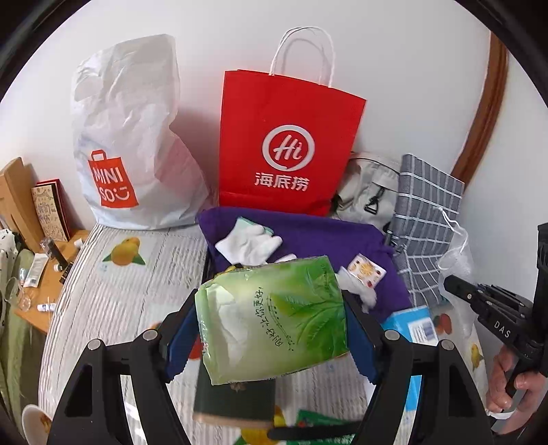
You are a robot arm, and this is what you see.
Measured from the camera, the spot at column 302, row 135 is 30.5 cm away.
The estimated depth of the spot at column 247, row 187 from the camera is 37.6 cm.
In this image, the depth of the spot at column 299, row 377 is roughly 23.0 cm.
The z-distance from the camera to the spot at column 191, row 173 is 32.5 cm.
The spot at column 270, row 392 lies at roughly 16.5 cm from the camera.
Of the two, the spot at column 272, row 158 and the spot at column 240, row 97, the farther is the spot at column 272, row 158.
